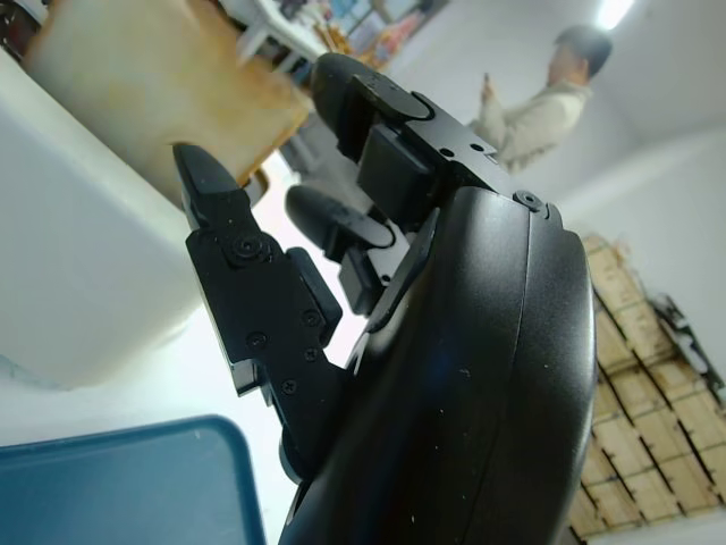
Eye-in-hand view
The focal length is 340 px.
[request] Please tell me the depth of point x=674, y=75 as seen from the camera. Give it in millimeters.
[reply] Approximately 3036 millimeters.
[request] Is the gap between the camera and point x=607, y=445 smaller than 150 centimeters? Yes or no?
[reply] No.
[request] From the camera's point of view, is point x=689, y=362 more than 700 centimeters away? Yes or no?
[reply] No.
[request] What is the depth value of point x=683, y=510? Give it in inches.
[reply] Approximately 105.3 inches.
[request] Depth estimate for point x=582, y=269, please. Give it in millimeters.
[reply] Approximately 71 millimeters.
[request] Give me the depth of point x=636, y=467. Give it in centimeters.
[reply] Approximately 280.8 centimeters.
